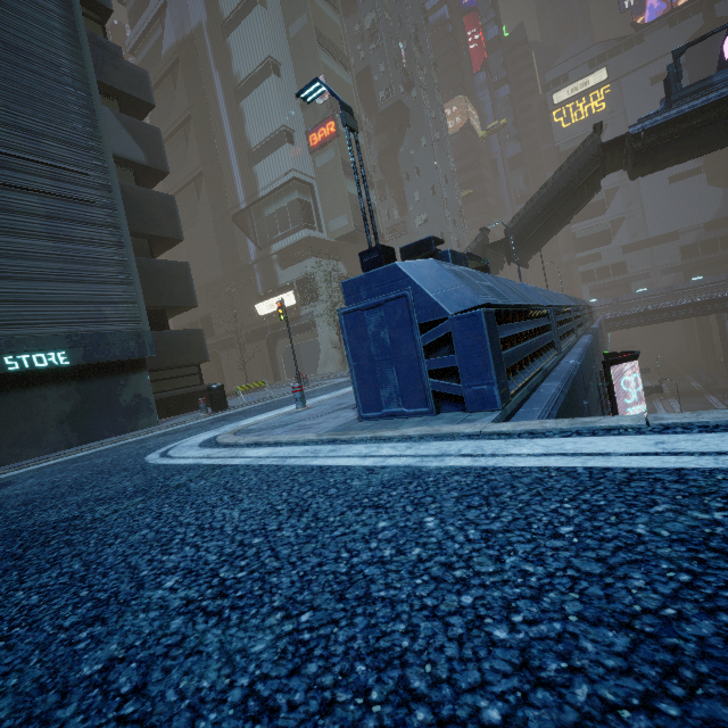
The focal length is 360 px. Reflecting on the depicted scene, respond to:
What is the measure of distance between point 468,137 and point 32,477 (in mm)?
80278

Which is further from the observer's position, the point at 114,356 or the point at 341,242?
the point at 341,242

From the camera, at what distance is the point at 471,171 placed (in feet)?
225

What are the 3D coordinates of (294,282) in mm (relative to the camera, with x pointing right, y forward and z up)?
(-6426, 33438, 7471)

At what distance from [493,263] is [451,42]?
6871cm

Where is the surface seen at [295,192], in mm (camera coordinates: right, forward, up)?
(-6145, 32500, 15285)

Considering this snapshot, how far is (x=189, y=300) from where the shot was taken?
1598 centimetres

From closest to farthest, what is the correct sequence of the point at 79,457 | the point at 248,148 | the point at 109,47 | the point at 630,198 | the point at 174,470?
1. the point at 174,470
2. the point at 79,457
3. the point at 109,47
4. the point at 248,148
5. the point at 630,198

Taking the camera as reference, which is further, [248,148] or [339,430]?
[248,148]

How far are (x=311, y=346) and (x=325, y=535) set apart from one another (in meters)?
31.7

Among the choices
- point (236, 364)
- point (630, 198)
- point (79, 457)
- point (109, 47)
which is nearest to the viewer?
point (79, 457)

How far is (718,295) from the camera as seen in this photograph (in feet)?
125

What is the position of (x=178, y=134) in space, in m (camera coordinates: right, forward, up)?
(-20.77, 40.66, 25.60)

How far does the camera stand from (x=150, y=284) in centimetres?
1473

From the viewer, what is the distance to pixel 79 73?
10969 mm

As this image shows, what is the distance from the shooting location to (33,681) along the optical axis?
4.34 feet

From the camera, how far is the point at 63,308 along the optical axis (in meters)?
9.77

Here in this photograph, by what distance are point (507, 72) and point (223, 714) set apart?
10356cm

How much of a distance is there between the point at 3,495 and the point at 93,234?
27.4 feet

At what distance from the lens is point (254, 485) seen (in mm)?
3193

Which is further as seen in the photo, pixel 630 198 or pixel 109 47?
pixel 630 198

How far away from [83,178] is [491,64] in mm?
91661

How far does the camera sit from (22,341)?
897cm
